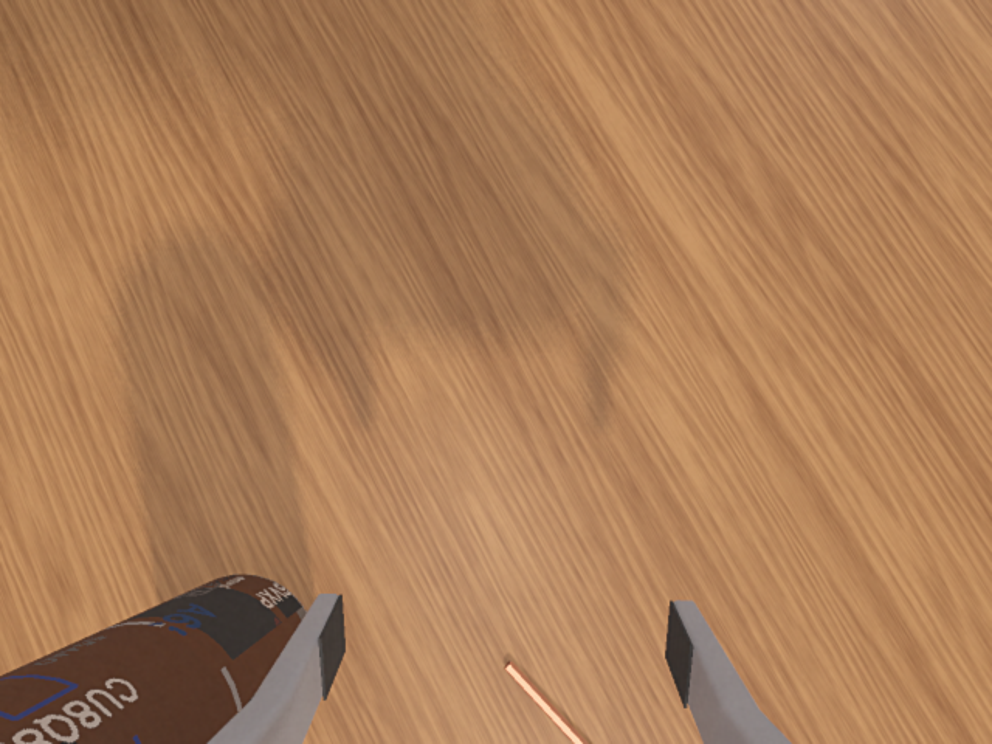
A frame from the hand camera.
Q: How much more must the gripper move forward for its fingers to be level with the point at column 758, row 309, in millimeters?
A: ~89 millimeters.
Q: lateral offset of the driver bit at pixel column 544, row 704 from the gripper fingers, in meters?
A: Right 0.013 meters.
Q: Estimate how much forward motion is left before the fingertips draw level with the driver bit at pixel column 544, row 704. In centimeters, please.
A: ~4.0 centimeters.
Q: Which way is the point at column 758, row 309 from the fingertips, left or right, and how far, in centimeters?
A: Right 8.9 centimeters.
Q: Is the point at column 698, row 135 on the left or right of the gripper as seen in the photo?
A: Right.
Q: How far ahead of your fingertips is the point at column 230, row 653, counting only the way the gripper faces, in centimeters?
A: ~0.7 centimeters.
